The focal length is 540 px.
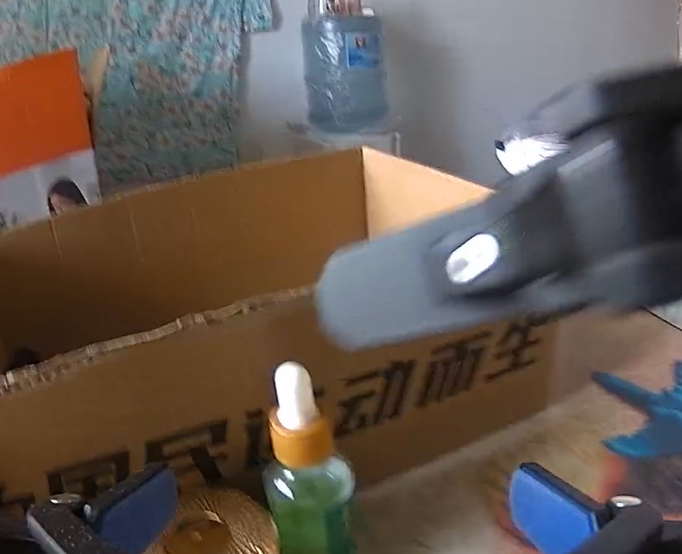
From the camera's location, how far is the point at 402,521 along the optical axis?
23.3 cm

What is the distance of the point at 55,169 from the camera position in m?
0.981

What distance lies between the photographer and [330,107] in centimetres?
169.5

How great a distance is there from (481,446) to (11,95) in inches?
40.58

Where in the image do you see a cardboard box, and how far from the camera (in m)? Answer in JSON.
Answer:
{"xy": [192, 282], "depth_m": 0.404}

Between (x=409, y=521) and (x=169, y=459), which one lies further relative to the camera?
(x=409, y=521)

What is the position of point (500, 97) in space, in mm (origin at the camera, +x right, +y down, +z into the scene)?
(669, -774, 2149)

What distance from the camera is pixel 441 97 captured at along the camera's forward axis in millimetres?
2046

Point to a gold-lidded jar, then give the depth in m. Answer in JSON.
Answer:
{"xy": [212, 542], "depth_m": 0.175}

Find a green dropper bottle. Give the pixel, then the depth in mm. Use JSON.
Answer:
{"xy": [309, 499], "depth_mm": 183}

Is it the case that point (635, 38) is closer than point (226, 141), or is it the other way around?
point (226, 141)

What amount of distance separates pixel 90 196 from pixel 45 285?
77.4 cm

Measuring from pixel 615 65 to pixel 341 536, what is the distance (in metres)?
2.818

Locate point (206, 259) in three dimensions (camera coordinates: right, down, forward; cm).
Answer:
(-10.2, -1.4, 40.4)

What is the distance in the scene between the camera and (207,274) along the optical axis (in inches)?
16.04

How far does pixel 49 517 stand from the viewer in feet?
0.265

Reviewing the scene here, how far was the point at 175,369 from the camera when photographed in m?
0.181

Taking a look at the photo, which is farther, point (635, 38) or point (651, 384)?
point (635, 38)

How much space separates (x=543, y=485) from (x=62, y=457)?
0.162 meters

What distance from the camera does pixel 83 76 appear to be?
37.89 inches
